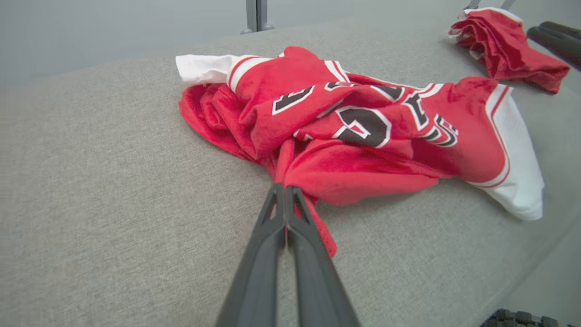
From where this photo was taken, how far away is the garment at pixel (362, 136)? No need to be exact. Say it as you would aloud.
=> one hundred forty-nine millimetres
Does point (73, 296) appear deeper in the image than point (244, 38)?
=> no
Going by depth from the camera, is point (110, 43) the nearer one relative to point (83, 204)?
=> no
